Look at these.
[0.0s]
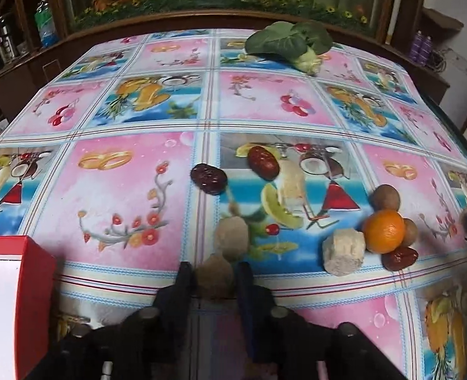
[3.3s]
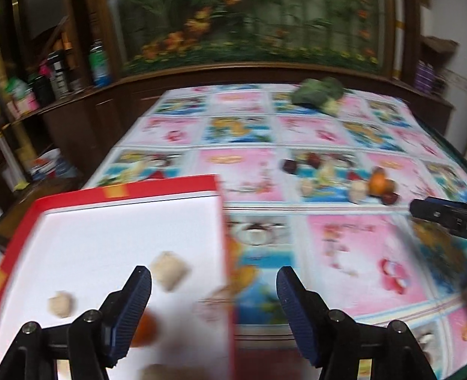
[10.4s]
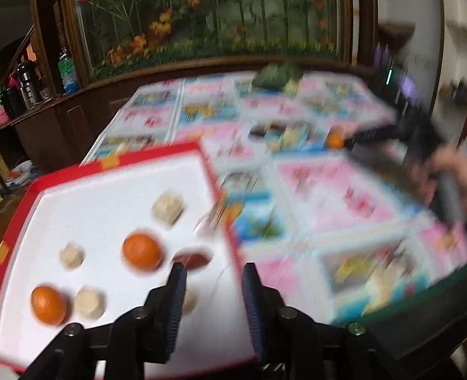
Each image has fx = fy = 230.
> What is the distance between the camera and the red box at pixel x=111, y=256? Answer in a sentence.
The depth is 0.186 meters.
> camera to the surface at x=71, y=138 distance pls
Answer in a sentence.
That's 1.232 meters.
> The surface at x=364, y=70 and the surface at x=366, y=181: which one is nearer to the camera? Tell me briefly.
Going with the surface at x=366, y=181.
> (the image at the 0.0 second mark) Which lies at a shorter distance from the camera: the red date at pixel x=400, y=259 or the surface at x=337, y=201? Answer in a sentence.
The red date at pixel x=400, y=259 is in front.
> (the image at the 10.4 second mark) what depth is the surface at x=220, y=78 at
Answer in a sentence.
The depth is 0.672 meters.
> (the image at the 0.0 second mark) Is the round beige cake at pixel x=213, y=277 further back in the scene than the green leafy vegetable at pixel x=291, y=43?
Nope
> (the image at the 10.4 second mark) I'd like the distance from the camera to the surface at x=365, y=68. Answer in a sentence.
It's roughly 1.365 meters from the lens.
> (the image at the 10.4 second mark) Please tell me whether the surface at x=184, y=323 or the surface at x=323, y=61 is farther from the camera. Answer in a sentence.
The surface at x=323, y=61 is further.
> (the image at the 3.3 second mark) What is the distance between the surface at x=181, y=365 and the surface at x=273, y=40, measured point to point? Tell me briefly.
Roughly 1.497 meters in a straight line.
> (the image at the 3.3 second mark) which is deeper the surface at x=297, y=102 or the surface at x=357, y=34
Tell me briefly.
Farther: the surface at x=357, y=34
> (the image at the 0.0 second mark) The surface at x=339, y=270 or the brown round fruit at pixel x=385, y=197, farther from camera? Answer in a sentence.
That would be the brown round fruit at pixel x=385, y=197.
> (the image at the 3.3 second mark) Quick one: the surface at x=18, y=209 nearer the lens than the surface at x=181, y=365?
Nope
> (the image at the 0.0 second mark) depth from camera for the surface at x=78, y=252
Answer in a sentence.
I'd say 0.124 meters.
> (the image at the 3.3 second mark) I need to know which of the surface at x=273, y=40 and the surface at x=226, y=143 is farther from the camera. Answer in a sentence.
My answer is the surface at x=273, y=40.
